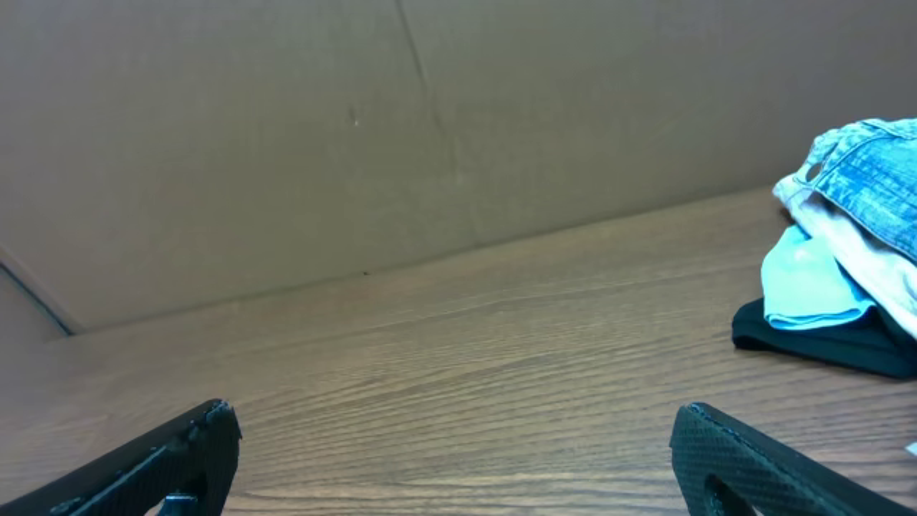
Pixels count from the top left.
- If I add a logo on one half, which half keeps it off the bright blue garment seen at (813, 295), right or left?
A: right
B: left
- B: left
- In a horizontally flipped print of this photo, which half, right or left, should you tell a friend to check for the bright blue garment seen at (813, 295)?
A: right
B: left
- B: left
